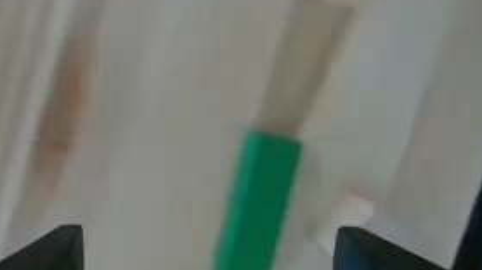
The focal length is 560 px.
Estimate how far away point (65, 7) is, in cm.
24.1
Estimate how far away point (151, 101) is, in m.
0.255
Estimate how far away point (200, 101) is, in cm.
25.9
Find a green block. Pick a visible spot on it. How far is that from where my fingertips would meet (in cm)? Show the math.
Where the fingertips would meet: pixel (220, 256), depth ≈ 11.0 cm
Green block: pixel (262, 179), depth ≈ 26.1 cm
Ahead = object depth - fingertip depth = 26.1 - 11.0 = 15.1 cm
Right of the fingertips ≈ 3.4 cm
Down from the fingertips ≈ -0.9 cm
Total distance = √(ahead² + right² + down²) = √(15.1² + 3.4² + (-0.9)²) = 15.5 cm
